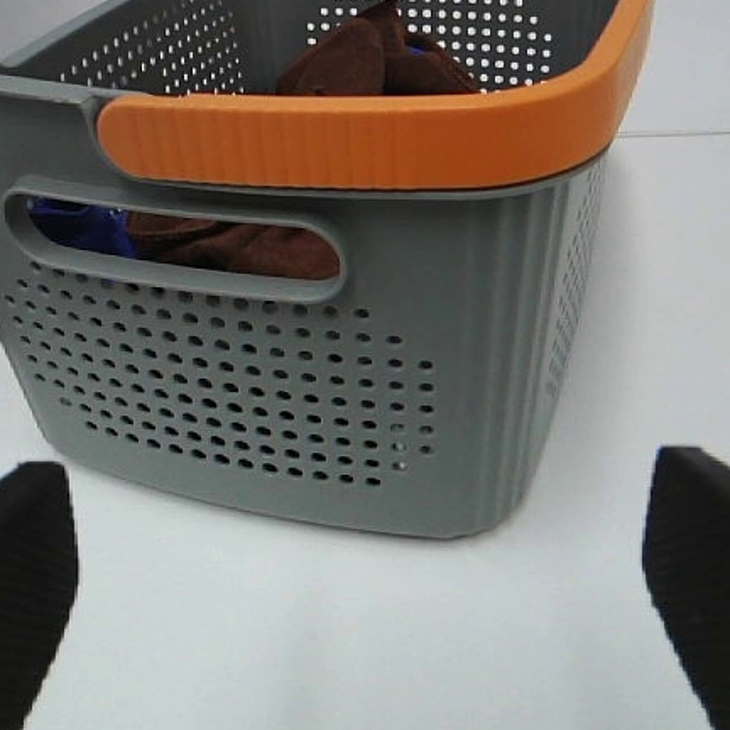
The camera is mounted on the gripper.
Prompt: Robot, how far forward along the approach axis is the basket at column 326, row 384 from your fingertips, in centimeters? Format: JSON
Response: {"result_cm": 15.9}

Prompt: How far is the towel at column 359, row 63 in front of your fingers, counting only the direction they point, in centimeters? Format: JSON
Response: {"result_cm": 43.4}

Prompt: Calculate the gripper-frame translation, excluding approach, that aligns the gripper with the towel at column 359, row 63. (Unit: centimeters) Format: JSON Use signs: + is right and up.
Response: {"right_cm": 0.9, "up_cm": 2.2}

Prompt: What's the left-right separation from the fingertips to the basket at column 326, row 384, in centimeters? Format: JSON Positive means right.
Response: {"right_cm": -0.8}

